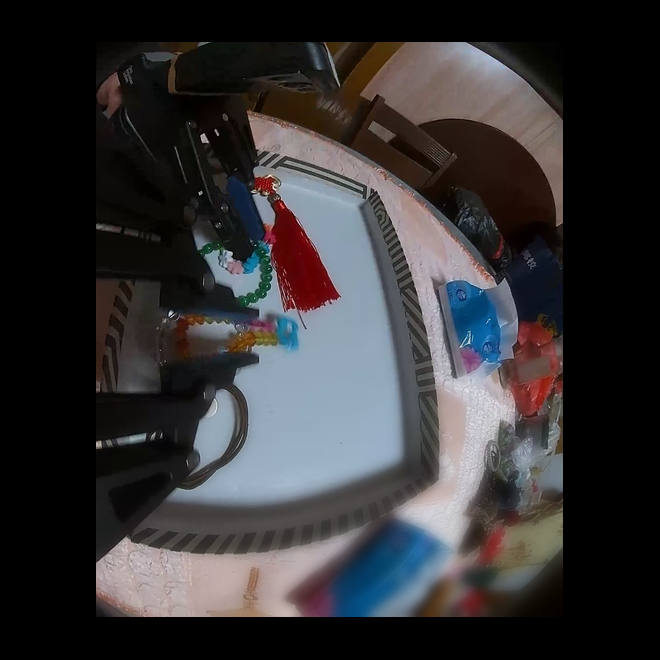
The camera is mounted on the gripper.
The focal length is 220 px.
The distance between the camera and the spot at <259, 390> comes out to 140 mm.
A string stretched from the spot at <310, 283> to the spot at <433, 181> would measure 872 mm.
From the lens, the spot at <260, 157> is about 184 mm away.
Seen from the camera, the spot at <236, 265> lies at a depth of 159 mm.
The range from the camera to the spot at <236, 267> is 158 mm.
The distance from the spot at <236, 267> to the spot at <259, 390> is 92 mm.
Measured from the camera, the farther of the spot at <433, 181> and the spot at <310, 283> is the spot at <433, 181>.
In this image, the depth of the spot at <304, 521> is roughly 104 mm.
